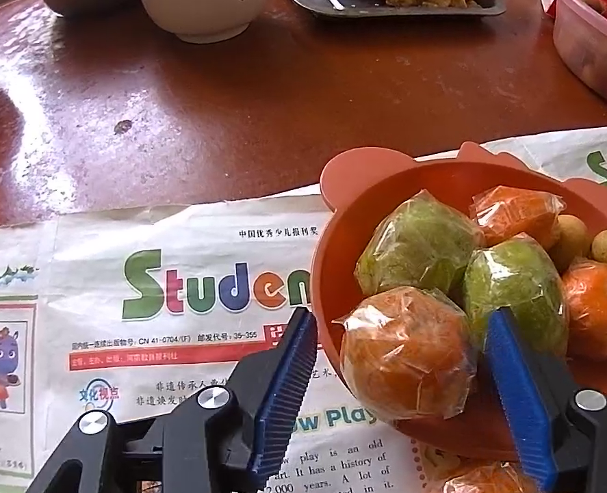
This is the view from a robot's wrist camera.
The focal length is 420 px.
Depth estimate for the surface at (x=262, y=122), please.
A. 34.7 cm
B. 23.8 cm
B
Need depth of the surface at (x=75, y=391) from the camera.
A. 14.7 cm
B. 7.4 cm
A
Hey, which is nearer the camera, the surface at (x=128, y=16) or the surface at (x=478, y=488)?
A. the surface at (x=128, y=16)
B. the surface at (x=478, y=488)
B
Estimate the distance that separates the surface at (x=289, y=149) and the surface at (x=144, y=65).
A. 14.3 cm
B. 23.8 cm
A
